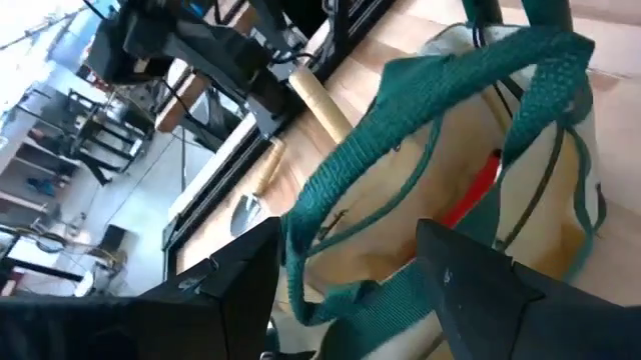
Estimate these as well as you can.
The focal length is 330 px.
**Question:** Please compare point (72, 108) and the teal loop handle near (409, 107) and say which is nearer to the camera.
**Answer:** teal loop handle near (409, 107)

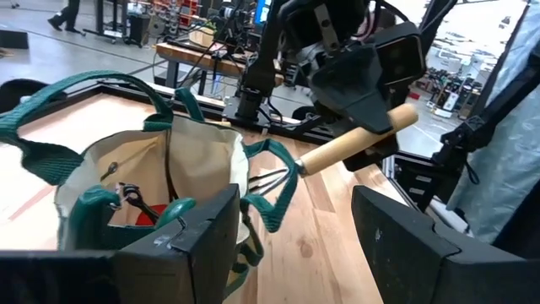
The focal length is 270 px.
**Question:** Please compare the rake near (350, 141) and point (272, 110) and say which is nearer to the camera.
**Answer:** rake near (350, 141)

